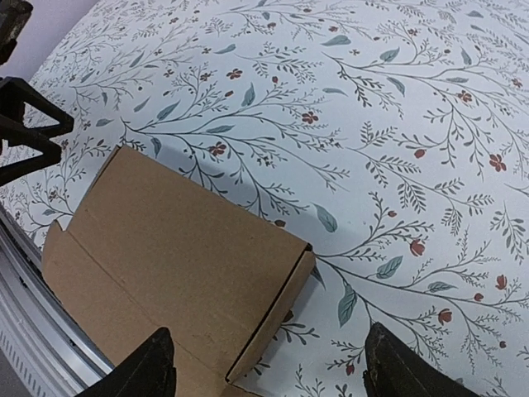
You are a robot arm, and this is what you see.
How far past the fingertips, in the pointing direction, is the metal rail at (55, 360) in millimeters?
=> 55 mm
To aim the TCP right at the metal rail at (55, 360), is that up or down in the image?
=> down
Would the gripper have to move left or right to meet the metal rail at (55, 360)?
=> left
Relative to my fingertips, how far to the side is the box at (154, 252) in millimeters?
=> left 73 mm
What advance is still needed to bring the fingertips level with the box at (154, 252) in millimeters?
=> 79 mm
